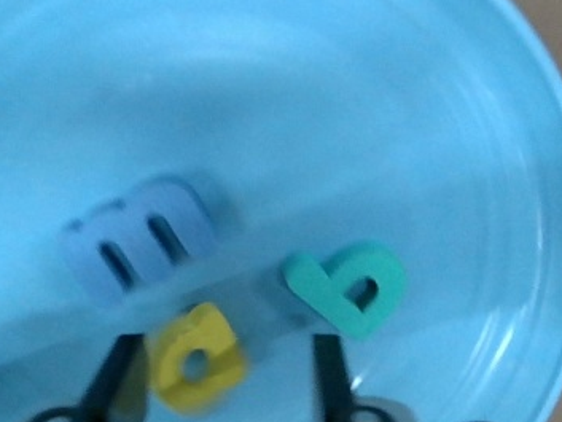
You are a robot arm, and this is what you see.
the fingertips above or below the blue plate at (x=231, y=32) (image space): Below
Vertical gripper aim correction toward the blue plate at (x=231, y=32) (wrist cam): Up
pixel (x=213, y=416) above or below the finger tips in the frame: Below
